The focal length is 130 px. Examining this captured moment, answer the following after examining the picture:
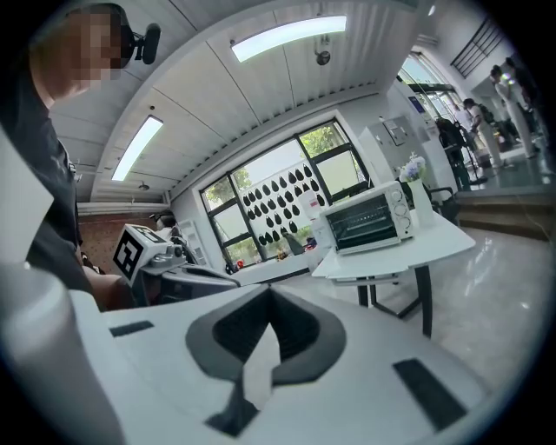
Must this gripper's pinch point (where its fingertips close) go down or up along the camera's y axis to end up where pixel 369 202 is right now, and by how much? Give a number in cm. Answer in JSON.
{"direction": "up", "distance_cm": 14.3}

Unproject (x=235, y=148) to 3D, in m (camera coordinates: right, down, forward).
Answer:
(-0.726, -1.476, 2.387)

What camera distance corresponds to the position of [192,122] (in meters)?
1.50

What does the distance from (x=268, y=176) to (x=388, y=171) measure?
2.19 meters

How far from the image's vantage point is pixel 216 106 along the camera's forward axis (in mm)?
1432

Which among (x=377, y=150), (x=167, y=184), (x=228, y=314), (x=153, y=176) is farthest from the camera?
(x=167, y=184)

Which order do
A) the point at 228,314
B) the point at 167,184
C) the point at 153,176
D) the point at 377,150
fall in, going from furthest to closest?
1. the point at 167,184
2. the point at 153,176
3. the point at 377,150
4. the point at 228,314

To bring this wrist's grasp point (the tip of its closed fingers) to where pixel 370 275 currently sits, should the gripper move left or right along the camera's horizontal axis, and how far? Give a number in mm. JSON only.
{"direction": "right", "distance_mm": 365}

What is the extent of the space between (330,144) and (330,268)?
107.25 inches

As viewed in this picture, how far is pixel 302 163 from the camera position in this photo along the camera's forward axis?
2528 mm

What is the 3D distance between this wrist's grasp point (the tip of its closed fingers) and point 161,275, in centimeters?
13.5

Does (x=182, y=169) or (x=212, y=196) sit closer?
(x=182, y=169)

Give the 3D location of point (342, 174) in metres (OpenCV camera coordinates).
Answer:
(1.427, -0.962, 2.388)

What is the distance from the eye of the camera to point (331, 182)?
2445 mm

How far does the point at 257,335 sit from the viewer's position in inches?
3.30

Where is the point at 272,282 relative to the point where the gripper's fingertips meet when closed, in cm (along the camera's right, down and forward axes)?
(1.1, 115.5, 238.9)

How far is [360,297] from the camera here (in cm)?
61.6

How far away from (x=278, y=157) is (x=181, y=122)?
1.92 metres

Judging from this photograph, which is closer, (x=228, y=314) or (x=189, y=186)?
(x=228, y=314)

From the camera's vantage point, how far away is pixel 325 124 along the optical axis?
2335mm

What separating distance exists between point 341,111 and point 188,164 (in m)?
3.29

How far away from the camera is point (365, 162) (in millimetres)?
2034

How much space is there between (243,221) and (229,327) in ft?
9.64

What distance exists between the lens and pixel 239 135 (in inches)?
90.18

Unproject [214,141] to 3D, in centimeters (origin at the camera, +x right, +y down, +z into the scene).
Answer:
(-108.7, -151.3, 212.8)

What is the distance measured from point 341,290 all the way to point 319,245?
0.75 meters
